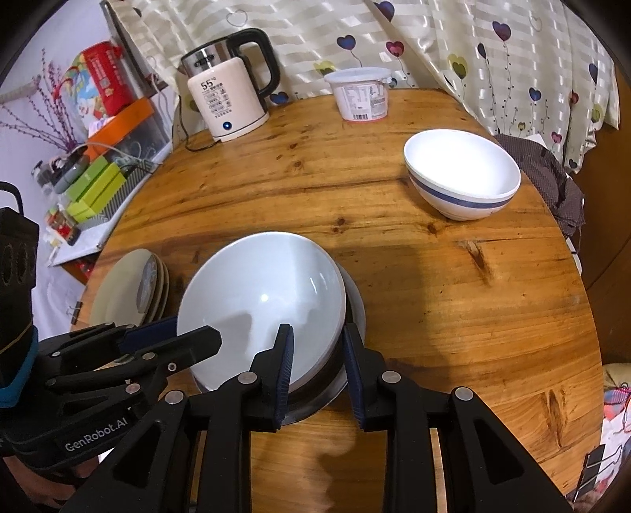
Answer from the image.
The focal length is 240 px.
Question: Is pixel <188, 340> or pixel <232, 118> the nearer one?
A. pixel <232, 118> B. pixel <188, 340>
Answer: B

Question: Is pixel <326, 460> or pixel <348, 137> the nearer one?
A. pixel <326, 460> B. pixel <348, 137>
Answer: A

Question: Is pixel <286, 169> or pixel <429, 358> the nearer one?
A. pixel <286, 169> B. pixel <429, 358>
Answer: B

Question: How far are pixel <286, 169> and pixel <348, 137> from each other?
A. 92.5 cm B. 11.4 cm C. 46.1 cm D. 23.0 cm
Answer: B

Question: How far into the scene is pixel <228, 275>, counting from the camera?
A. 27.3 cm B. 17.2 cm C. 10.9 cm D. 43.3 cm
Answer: B

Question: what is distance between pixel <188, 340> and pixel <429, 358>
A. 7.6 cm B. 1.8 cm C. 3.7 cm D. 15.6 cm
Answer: D

